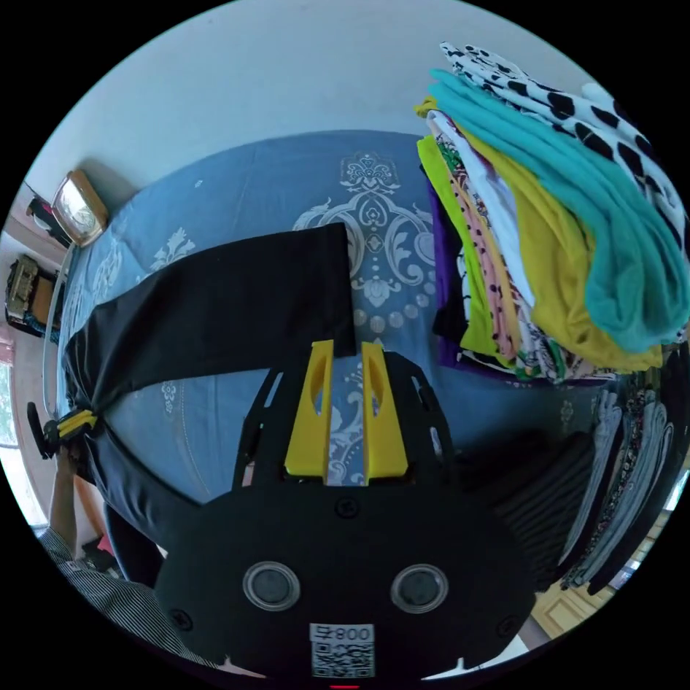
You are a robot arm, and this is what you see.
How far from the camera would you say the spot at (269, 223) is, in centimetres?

27.0cm

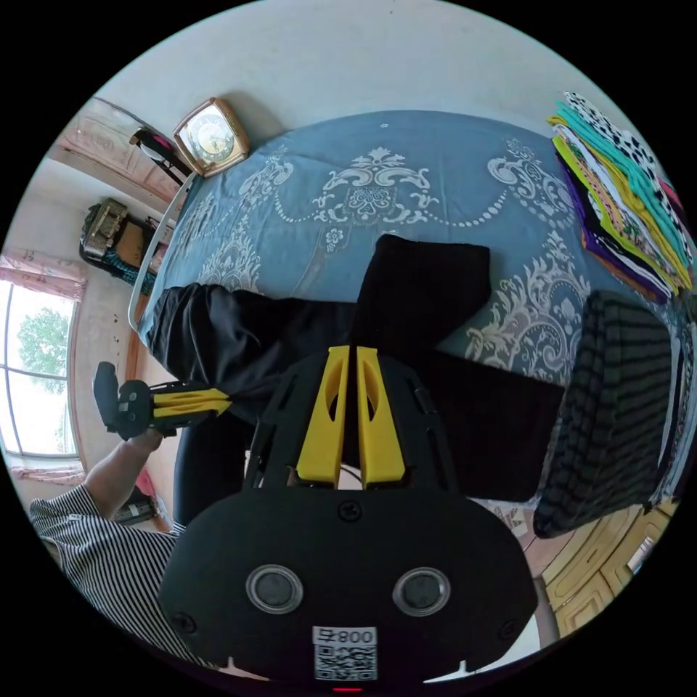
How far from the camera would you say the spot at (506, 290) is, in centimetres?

24.6cm

